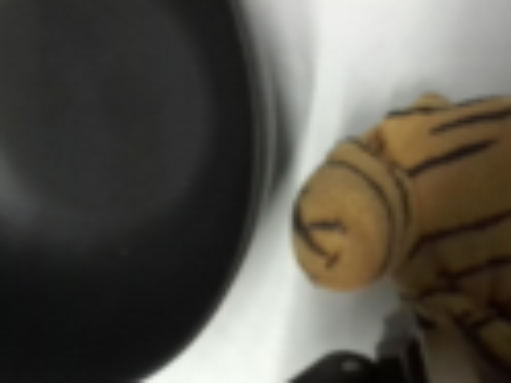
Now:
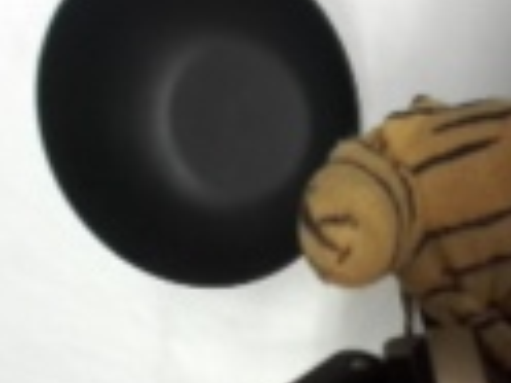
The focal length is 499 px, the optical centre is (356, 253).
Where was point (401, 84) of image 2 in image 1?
[374, 53]
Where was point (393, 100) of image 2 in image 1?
[358, 82]
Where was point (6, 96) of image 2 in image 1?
out of view
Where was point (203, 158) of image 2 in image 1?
[43, 160]
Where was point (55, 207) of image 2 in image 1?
out of view
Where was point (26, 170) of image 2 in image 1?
out of view
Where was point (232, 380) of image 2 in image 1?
out of view
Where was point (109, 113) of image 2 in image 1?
out of view
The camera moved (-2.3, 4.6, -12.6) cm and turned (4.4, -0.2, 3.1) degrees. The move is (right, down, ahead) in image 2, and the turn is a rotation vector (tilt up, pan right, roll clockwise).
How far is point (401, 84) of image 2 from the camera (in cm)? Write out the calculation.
In image 1: (374, 53)
Lens distortion: small
Corrected for the turn = (374, 53) rotated by (-4.4, 0.2, -3.1) degrees = (366, 95)
Shift in x = 366 - 401 = -35 px
Pixels from centre = 366 - 356 = 10 px
Depth = (focal length * move right - pixels from centre * move ahead) / shift = (499 * (-2.3) - 10 * (-12.6)) / (-35) = (-1147.7 - (-126)) / (-35) = -1021.7 / (-35) = 29.2 cm
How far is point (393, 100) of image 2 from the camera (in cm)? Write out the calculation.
In image 1: (358, 82)
Lens distortion: small
Corrected for the turn = (358, 82) rotated by (-4.4, 0.2, -3.1) degrees = (352, 124)
Shift in x = 352 - 393 = -41 px
Pixels from centre = 352 - 356 = -4 px
Depth = (focal length * move right - pixels from centre * move ahead) / shift = (499 * (-2.3) - (-4) * (-12.6)) / (-41) = (-1147.7 - 50.4) / (-41) = -1198.1 / (-41) = 29.2 cm
